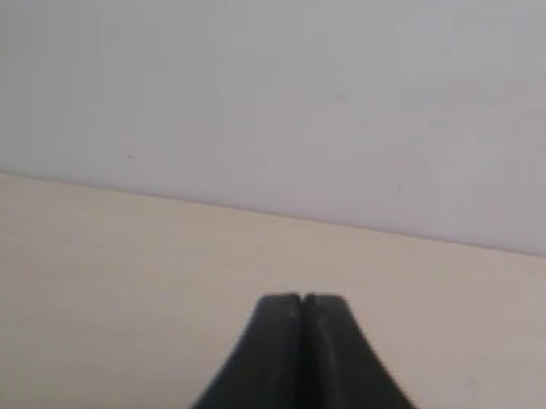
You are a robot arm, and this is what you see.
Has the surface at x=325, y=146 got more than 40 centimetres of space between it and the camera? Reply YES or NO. YES
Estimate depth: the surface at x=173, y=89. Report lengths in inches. 27 inches
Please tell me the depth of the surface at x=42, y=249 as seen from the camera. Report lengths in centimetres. 60 centimetres
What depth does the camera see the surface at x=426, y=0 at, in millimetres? 648 millimetres
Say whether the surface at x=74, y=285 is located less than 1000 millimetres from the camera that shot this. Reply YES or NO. YES
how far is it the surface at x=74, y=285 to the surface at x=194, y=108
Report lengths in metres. 0.20 metres
